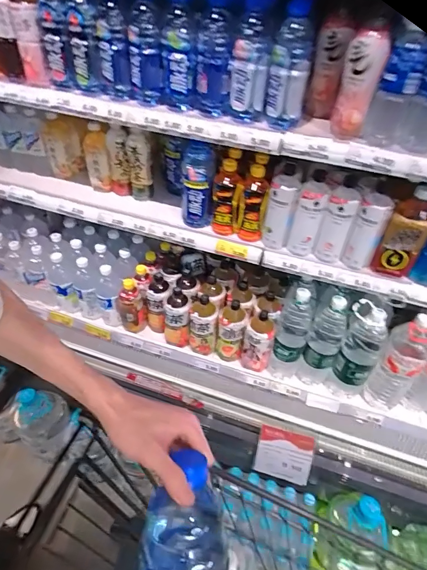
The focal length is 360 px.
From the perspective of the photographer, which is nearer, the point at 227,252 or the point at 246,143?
the point at 246,143

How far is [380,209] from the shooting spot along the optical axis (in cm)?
78.8

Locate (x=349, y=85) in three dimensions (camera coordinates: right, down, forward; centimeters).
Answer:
(25.3, -37.0, 67.5)

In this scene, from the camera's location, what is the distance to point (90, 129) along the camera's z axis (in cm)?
99.3

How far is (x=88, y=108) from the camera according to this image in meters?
0.812

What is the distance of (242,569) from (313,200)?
73.5 cm

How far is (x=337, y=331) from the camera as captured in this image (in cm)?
98.5

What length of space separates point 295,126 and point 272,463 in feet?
2.859

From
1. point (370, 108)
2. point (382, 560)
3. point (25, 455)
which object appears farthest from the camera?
point (25, 455)

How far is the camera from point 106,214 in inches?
40.00

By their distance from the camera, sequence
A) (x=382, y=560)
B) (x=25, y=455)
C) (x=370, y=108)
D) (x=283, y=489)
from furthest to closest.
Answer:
(x=25, y=455) > (x=283, y=489) > (x=382, y=560) > (x=370, y=108)

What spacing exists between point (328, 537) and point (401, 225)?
81.6 centimetres

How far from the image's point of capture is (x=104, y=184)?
41.71 inches

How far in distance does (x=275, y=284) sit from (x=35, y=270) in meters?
0.751

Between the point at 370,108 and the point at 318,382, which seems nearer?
the point at 370,108

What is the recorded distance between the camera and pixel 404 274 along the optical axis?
878mm

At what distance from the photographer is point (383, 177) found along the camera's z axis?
82.6cm

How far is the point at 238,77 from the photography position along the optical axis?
0.685 meters

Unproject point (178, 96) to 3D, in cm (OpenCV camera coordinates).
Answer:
(-7.4, -39.7, 76.2)

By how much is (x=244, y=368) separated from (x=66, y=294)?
2.023 feet

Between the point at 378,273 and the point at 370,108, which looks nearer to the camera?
the point at 370,108

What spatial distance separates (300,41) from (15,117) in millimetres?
798

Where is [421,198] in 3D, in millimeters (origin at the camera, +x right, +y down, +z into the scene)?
(439, -182, 764)
